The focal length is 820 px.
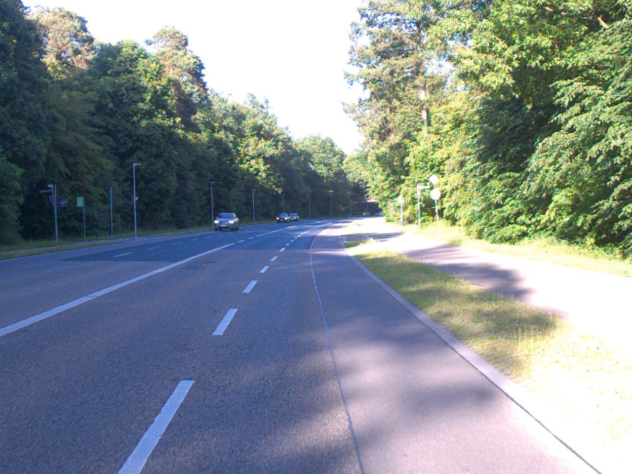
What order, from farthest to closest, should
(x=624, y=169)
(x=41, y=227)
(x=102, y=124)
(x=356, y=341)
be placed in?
(x=102, y=124)
(x=41, y=227)
(x=624, y=169)
(x=356, y=341)

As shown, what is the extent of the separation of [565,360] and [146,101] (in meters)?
64.1

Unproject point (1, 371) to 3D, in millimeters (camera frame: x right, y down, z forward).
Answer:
(-3138, 1283, 8146)

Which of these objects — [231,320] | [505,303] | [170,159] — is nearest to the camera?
[231,320]

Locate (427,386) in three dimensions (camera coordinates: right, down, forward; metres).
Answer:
(1.04, 1.33, 7.69)

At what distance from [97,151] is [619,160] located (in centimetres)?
4443

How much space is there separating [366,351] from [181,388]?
2831mm

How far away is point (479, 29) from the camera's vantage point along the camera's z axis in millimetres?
24616

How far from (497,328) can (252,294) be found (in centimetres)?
638

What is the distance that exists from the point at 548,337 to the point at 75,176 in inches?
2067

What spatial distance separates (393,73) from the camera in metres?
70.1

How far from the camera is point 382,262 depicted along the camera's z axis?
2703 centimetres

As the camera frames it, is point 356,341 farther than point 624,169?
No

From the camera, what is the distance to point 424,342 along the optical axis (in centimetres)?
1052

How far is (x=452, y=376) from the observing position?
8.25 meters

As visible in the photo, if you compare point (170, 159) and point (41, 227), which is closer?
point (41, 227)

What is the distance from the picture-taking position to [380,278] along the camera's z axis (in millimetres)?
20861

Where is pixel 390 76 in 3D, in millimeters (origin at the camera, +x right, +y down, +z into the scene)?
(6627, -13662, 72609)

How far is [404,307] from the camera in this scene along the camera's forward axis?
1438 cm

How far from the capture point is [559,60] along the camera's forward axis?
91.1ft

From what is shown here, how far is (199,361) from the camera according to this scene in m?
8.88

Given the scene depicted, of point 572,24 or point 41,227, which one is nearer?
point 572,24

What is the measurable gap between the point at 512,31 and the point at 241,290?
43.5 ft
